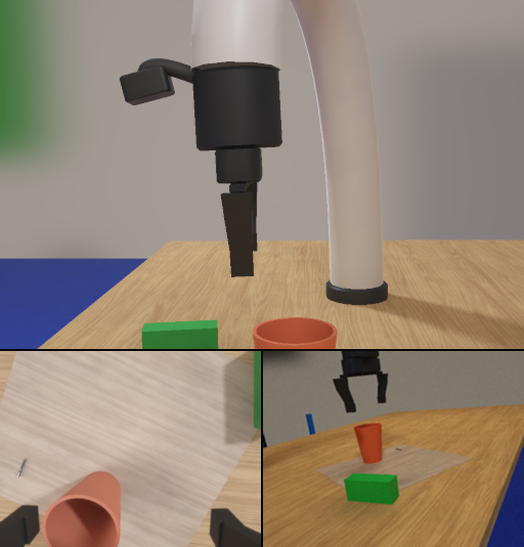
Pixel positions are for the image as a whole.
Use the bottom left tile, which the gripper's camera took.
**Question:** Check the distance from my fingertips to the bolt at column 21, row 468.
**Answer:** 7.5 inches

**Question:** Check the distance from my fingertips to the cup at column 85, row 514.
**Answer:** 5.4 inches

